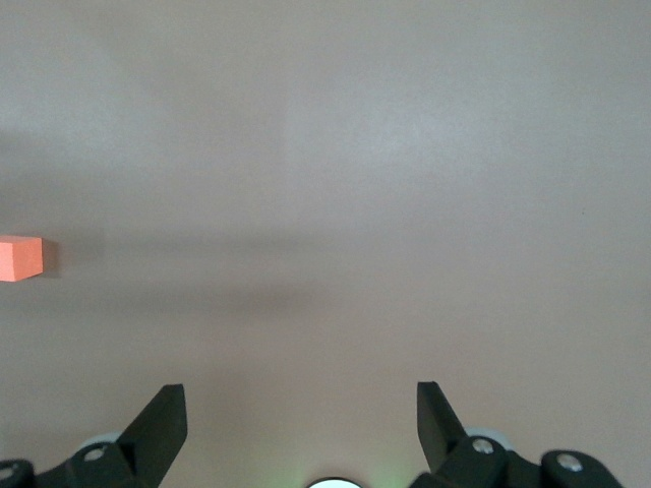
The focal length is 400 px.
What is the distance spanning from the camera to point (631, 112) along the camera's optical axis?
0.590m

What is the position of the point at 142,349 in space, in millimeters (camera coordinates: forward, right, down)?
(688, -326, 182)

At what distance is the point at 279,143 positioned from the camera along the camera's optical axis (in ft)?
2.018

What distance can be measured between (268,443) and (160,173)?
0.512 meters

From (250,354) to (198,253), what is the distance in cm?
19.6

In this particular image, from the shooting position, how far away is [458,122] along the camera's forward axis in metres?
0.601

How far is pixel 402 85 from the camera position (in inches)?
23.37

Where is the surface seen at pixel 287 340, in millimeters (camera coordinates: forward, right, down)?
(677, -70, 162)

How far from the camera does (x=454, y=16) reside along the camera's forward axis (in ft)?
1.881

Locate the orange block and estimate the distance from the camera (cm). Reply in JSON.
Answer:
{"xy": [20, 258], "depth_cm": 61.3}

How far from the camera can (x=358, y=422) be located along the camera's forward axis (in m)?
0.702

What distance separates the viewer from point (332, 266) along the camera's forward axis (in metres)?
0.650

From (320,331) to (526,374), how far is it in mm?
363

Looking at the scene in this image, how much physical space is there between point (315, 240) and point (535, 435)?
1.727ft

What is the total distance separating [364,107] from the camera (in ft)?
1.972

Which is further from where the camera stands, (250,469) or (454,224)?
(250,469)

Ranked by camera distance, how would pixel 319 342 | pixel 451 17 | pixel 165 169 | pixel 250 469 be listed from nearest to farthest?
pixel 451 17 → pixel 165 169 → pixel 319 342 → pixel 250 469

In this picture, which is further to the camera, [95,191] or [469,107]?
[95,191]
